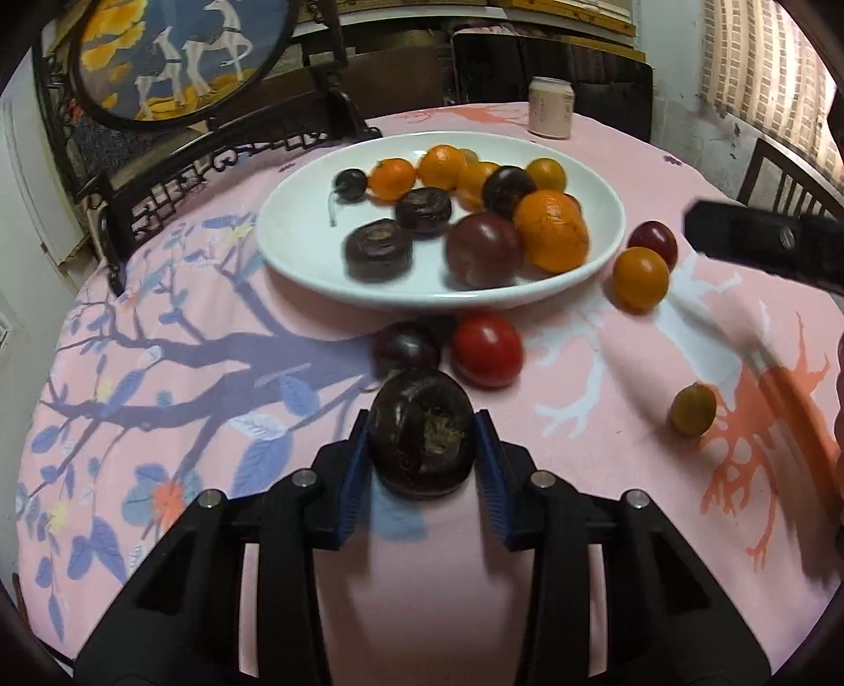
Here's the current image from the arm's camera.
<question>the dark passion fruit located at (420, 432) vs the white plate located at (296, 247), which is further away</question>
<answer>The white plate</answer>
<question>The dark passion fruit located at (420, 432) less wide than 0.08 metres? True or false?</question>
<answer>True</answer>
